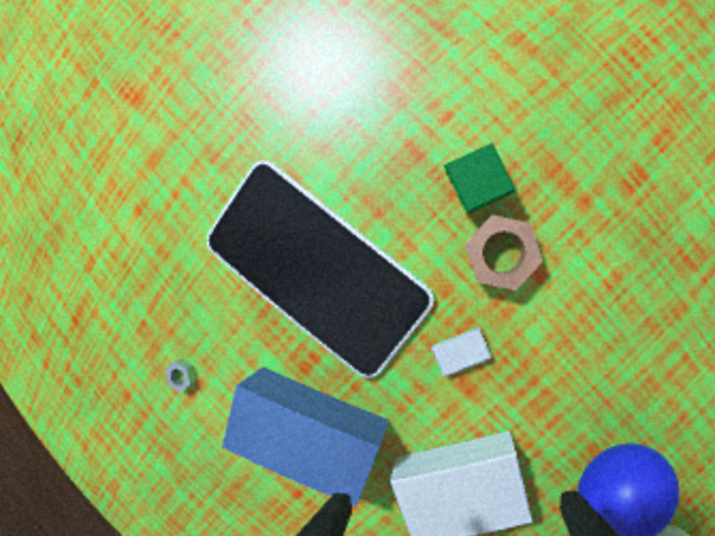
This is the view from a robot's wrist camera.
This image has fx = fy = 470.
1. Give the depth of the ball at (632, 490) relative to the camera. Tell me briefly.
From where the picture was taken, the ball at (632, 490) is about 20.3 centimeters away.
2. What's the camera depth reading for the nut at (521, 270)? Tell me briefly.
Measured from the camera, the nut at (521, 270) is 24.7 centimeters away.
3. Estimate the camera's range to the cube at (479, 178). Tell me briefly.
In this image, the depth of the cube at (479, 178) is roughly 24.0 centimeters.
